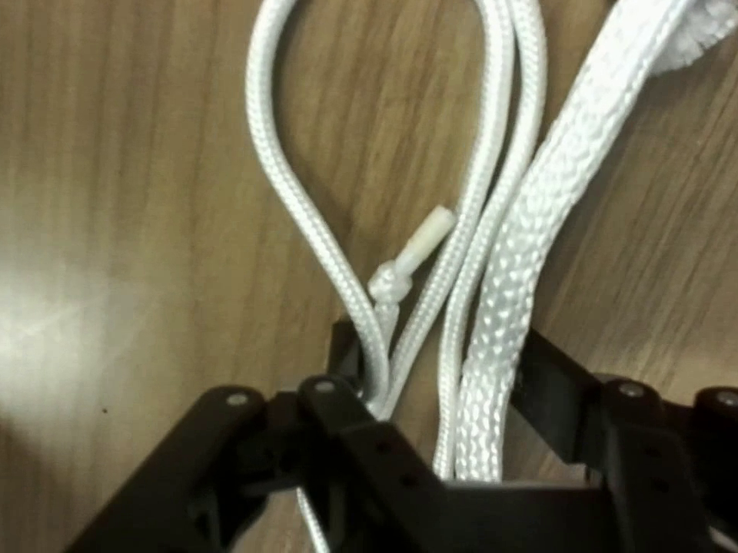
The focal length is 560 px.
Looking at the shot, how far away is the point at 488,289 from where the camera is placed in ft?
0.51

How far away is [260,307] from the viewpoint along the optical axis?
16.5 centimetres

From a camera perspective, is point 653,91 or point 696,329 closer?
point 653,91

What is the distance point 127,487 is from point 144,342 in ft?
0.28

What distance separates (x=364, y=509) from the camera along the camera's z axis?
8.7 cm

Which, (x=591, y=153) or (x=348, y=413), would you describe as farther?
(x=591, y=153)

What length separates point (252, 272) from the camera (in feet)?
0.53

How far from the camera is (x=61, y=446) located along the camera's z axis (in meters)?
0.18

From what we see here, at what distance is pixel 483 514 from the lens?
0.09 m

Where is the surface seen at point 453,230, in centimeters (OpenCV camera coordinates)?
(2.3, -1.3, 15.8)

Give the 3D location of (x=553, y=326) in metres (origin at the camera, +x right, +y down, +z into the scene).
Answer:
(0.055, 0.015, 0.173)

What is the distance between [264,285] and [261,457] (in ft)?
0.20

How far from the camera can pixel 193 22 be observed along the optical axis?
14.1 centimetres

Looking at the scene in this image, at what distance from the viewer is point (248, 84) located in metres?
0.14

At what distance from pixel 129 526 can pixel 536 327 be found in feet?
0.42

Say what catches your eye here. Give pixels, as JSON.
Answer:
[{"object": "ropes", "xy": [552, 181]}]

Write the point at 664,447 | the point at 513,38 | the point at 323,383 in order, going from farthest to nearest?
1. the point at 513,38
2. the point at 323,383
3. the point at 664,447

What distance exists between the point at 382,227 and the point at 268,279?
0.119 feet
